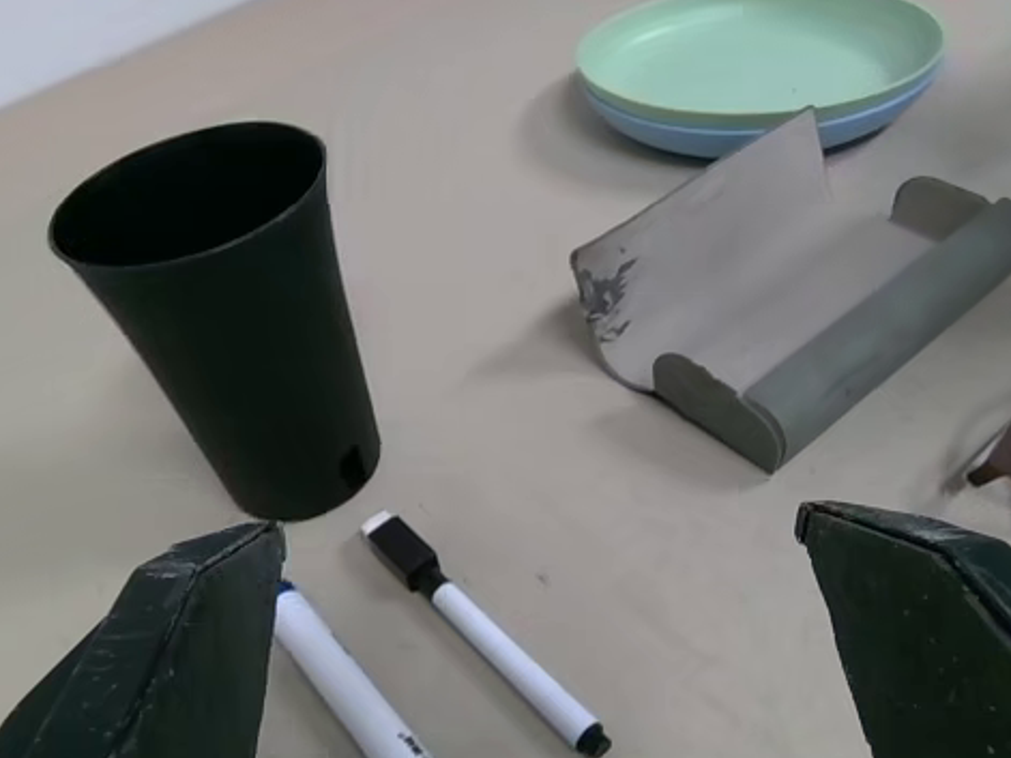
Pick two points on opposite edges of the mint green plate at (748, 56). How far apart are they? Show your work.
True size ≈ 18.3 cm
Endpoints: (578, 56), (939, 56)
Size in the image = 939 − 578 = 361 px
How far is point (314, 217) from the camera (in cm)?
22.4
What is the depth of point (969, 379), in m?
0.29
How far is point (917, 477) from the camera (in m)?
0.27
